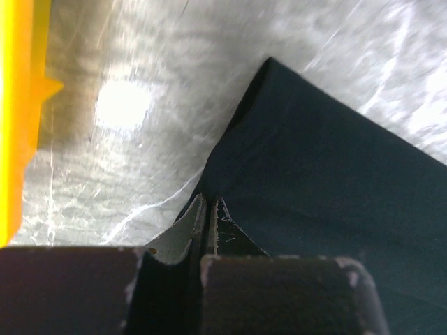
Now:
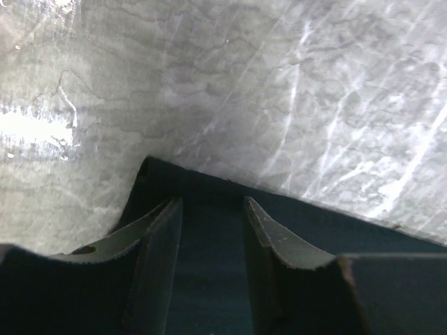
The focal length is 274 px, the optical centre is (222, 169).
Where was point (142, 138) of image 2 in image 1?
[248, 70]
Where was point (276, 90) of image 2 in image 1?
[384, 29]
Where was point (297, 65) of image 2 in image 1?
[413, 2]
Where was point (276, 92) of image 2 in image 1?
[385, 32]
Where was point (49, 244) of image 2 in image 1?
[151, 165]
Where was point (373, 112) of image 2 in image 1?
out of view
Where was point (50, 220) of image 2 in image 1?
[156, 142]
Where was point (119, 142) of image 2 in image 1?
[226, 71]
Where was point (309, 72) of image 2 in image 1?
[424, 10]
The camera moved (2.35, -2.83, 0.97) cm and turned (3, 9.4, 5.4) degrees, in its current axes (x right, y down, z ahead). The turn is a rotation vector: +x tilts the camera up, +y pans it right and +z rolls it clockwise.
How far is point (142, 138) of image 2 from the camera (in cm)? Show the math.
In image 1: (248, 70)
Lens distortion: small
Corrected for the turn = (248, 70) rotated by (-3, -9.4, -5.4) degrees = (194, 86)
Parallax in x = 194 - 142 = 52 px
Pixels from centre = 194 - 222 = -28 px
Depth = (focal length · move right - pixels from centre · move ahead) / parallax = (274 · 2.35 - (-28) · 0.97) / 52 = (643.9 - (-27.16)) / 52 = 671.06 / 52 = 12.9 cm
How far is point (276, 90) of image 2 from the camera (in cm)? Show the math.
In image 1: (384, 29)
Lens distortion: small
Corrected for the turn = (384, 29) rotated by (-3, -9.4, -5.4) degrees = (314, 45)
Parallax in y = 45 - 90 = -45 px
Pixels from centre = 45 - 169 = -124 px
Depth = (focal length · move down - pixels from centre · move ahead) / parallax = (274 · (-2.83) - (-124) · 0.97) / (-45) = (-775.42 - (-120.28)) / (-45) = -655.14 / (-45) = 14.6 cm
